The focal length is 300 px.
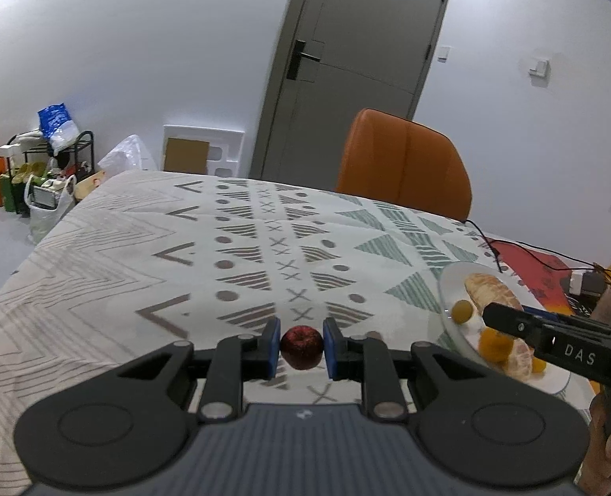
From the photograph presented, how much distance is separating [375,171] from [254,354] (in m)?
0.700

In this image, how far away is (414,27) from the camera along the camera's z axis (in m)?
1.275

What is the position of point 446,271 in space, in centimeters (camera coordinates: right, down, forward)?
(15.9, 2.6, 30.5)

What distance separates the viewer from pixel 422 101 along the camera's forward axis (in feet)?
4.963

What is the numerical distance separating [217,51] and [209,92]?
0.233m

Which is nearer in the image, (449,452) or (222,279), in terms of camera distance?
(449,452)

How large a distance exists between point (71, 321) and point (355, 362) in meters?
0.212

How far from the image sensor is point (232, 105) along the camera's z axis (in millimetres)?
1419

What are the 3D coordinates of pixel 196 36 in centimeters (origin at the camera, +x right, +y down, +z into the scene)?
(-56.2, -110.4, 115.7)

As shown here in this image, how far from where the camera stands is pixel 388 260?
1.175ft

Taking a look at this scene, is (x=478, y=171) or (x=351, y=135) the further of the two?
(x=478, y=171)

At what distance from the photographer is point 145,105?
1.302m

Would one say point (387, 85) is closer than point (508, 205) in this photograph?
No

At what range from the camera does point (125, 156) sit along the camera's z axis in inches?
48.56

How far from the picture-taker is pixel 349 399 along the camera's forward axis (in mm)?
190

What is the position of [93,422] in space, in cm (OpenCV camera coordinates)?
(-4.7, 3.9, 4.4)

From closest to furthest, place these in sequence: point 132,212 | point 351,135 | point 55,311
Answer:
point 55,311 < point 132,212 < point 351,135

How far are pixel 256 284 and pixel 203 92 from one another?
4.836 ft

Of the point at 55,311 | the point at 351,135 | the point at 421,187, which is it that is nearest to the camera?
the point at 55,311

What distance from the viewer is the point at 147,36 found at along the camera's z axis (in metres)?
1.081

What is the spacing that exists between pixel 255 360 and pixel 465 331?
26.8cm

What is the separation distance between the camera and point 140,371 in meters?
0.073

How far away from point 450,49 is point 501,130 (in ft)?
2.190
